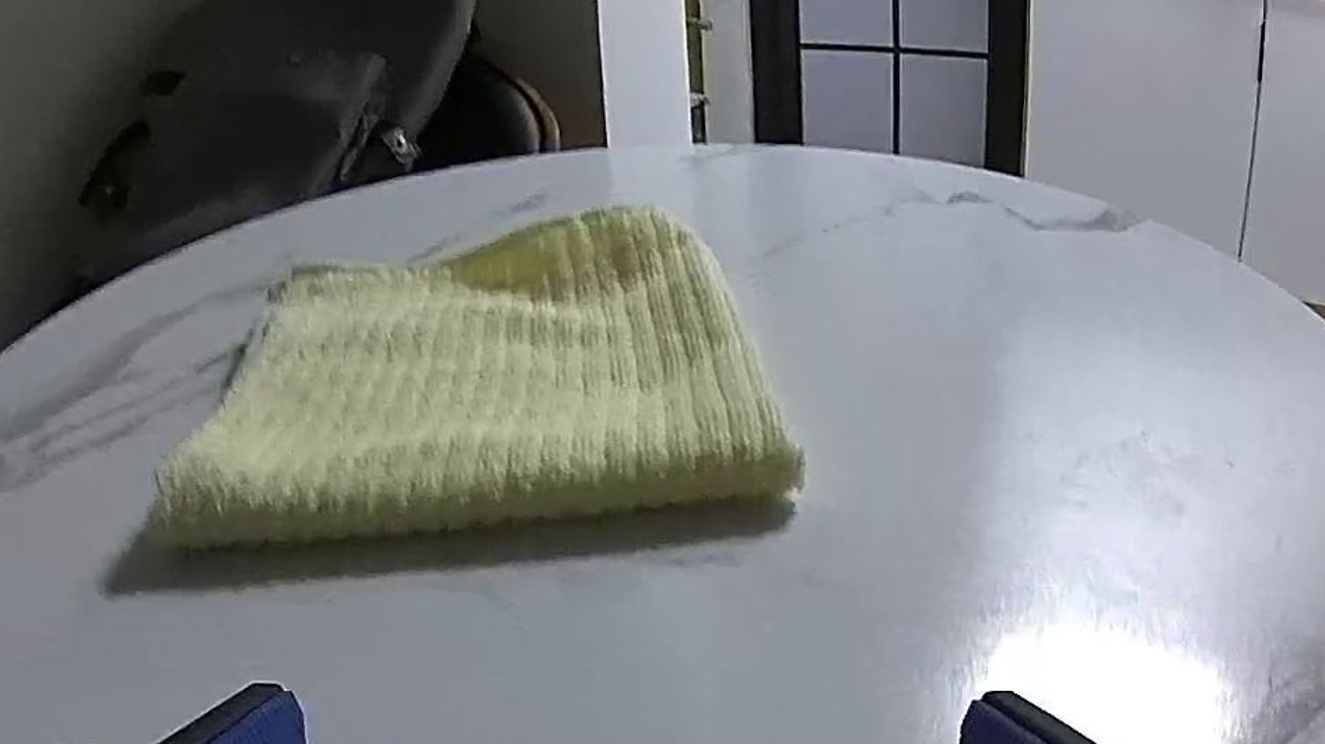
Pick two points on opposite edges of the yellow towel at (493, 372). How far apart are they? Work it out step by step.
Real size ≈ 17.0 cm
Edges: (223, 399), (749, 347)
Size in the image = √((749 - 223)² + (399 - 347)²) = 529 px
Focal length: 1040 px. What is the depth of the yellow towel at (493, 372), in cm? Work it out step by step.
Distance from the camera = focal length × real size / size in the image = 1040 × 17.0 / 529 = 33.4 cm
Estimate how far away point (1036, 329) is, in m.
0.37
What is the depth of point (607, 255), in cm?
38.5
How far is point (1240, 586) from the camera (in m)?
0.23
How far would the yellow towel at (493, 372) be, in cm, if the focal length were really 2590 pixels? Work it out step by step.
Distance from the camera = focal length × real size / size in the image = 2590 × 17.0 / 529 = 83.2 cm
